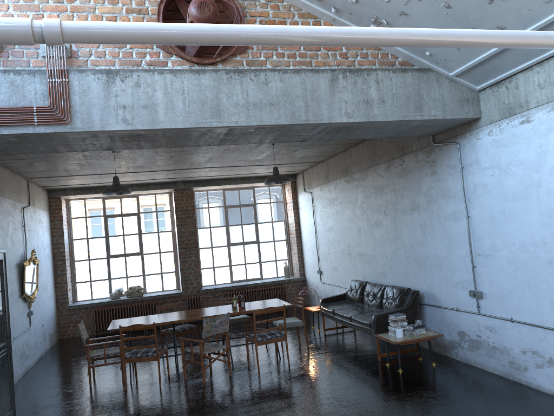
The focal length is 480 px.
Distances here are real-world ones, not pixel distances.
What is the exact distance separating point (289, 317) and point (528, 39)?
10.5 m

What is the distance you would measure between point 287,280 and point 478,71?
9.17 metres

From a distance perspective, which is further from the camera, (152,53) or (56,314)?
(56,314)

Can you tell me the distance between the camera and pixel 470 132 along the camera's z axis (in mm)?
6579

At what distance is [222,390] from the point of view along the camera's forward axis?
687 cm

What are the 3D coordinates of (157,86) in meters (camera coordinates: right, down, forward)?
(-1.32, -1.33, 5.29)

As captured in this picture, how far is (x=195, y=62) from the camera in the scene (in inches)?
215

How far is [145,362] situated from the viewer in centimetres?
902

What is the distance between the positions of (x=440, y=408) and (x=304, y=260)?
28.9 feet

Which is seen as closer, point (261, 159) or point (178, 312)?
point (178, 312)

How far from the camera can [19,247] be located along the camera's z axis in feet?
30.8

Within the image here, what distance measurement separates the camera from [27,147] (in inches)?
217

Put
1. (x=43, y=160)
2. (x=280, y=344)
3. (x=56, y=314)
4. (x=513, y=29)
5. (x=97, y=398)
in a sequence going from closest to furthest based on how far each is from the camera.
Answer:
(x=513, y=29), (x=97, y=398), (x=43, y=160), (x=280, y=344), (x=56, y=314)

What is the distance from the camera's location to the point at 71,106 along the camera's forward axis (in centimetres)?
504

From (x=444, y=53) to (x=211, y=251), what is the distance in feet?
32.6

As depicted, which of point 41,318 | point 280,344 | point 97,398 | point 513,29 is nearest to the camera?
point 513,29

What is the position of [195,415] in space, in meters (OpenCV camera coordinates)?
(-1.02, 2.59, 6.00)

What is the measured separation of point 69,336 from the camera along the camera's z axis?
492 inches

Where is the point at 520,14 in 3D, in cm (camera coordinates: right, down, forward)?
(243, -192, 478)

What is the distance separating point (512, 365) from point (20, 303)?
8480mm

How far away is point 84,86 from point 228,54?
163 centimetres

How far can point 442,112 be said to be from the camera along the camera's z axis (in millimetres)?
6189

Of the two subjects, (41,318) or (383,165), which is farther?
(41,318)
